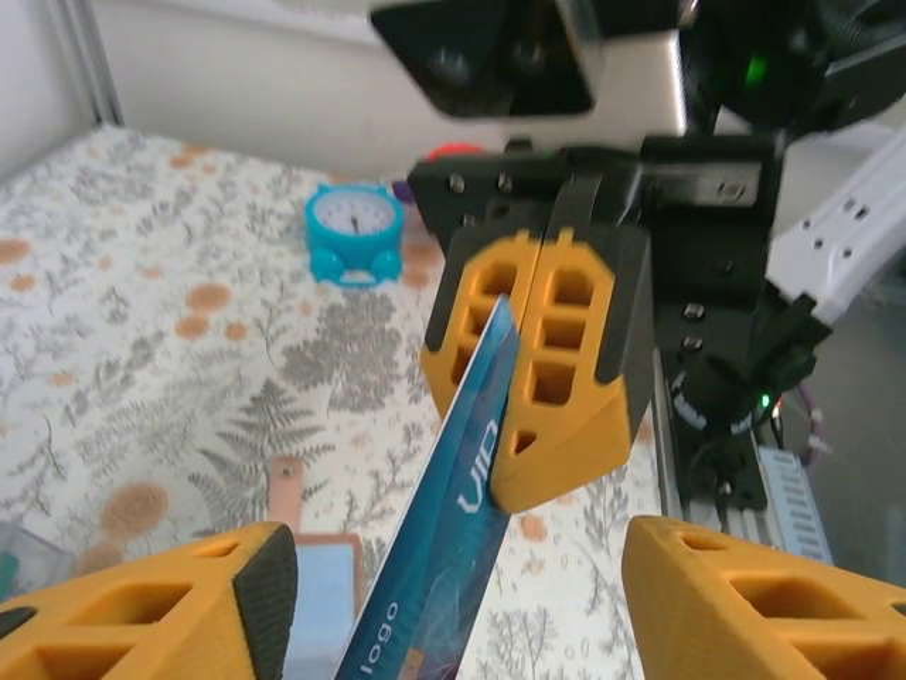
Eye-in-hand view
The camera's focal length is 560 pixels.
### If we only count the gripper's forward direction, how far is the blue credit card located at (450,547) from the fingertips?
about 0.5 inches

